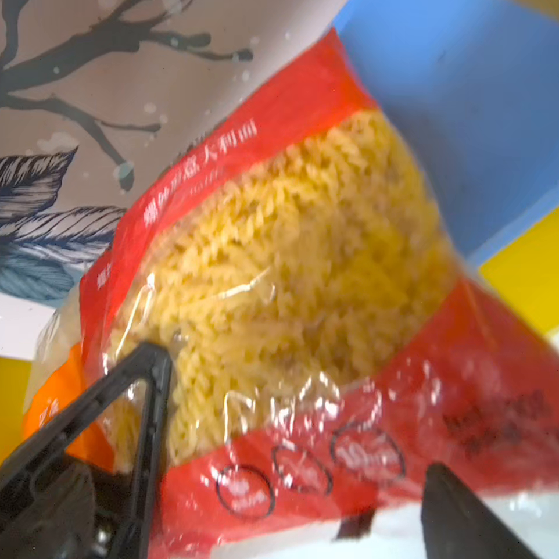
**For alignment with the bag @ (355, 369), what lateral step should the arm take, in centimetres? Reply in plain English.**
To be in line with the bag @ (355, 369), the fingertips should slide 3.4 centimetres to the right.

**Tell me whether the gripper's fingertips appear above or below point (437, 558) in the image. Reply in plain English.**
The gripper's fingertips appear above point (437, 558) in the image.

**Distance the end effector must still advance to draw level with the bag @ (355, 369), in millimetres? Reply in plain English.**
Ignoring sideways offset, the bag @ (355, 369) is ahead of the fingertips along the gripper's axis by 39 millimetres.

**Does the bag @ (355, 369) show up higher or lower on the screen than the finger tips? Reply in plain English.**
The bag @ (355, 369) is higher in the frame.

